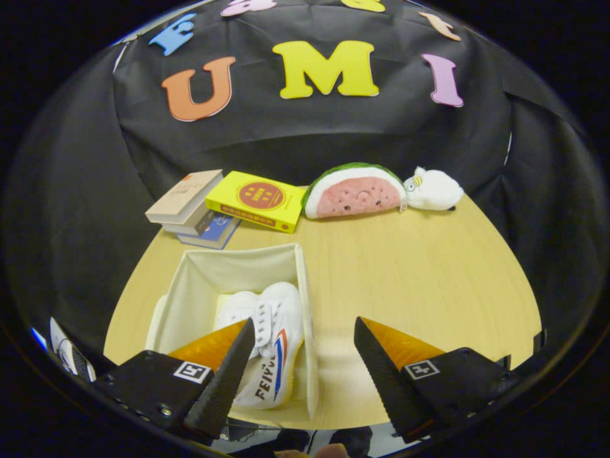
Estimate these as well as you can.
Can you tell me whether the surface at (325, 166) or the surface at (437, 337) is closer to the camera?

the surface at (437, 337)

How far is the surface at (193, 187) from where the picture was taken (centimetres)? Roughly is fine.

~58 cm

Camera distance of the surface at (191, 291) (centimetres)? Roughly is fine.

~29 cm

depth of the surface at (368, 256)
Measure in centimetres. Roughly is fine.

~46 cm

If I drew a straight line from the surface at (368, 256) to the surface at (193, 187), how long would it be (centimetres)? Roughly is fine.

~57 cm

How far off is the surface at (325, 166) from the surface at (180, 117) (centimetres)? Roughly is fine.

~68 cm

